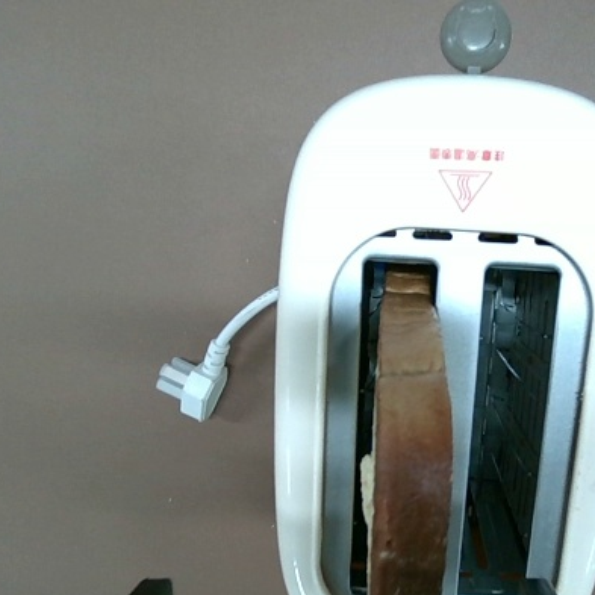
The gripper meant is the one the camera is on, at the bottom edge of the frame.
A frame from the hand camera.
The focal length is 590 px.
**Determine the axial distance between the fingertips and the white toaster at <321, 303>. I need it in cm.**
I'd say 4.2 centimetres.

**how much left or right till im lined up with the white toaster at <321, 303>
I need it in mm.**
For the white toaster at <321, 303>: 11 millimetres to the left.

